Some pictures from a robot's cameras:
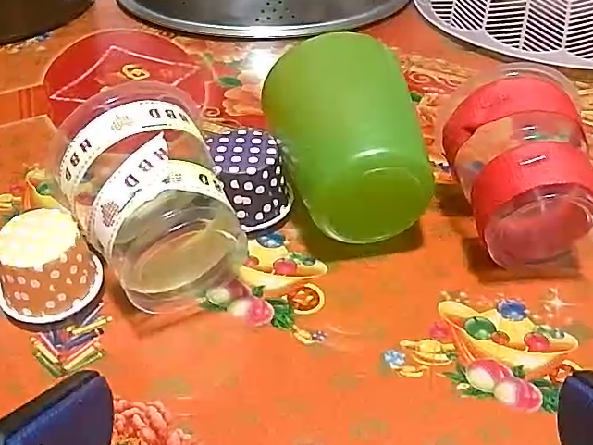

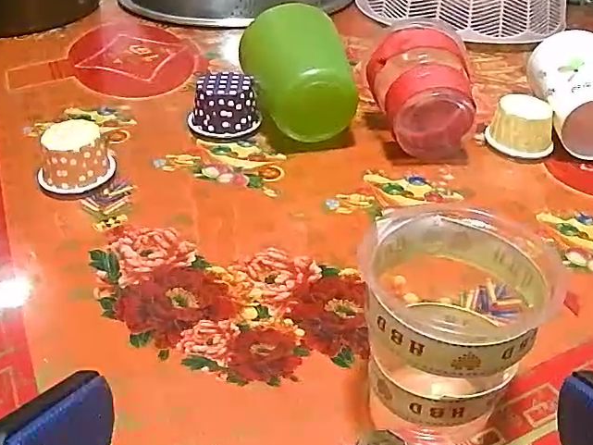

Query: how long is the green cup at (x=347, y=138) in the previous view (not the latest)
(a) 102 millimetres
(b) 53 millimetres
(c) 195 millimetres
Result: (a)
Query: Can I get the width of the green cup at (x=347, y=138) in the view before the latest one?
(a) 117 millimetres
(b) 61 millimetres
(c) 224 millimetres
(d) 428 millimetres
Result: (b)
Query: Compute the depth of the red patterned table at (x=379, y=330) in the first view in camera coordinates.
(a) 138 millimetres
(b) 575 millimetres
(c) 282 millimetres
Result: (c)
